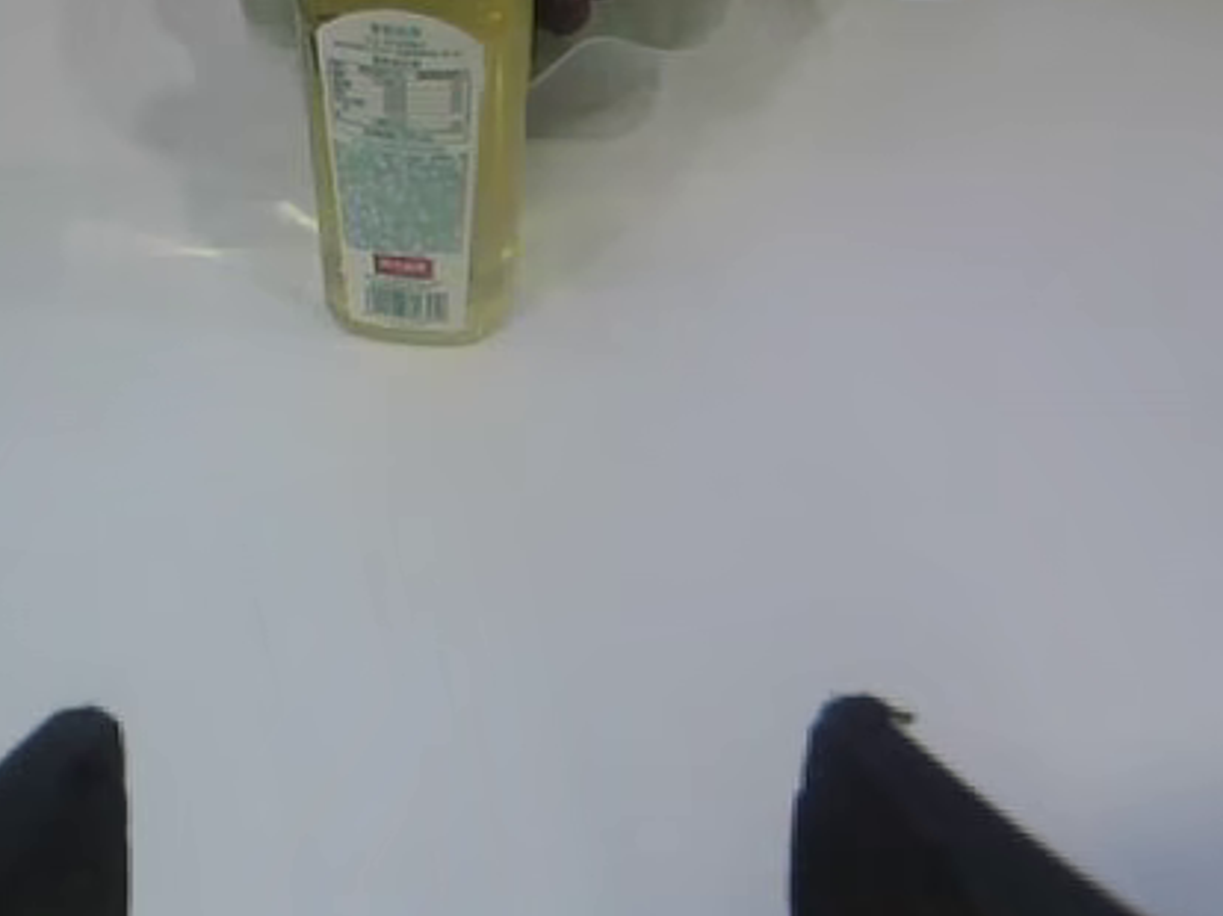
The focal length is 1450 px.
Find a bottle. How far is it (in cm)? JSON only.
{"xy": [420, 72], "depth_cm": 37.9}
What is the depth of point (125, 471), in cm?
43.5
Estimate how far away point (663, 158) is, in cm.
51.8
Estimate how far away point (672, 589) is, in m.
0.407
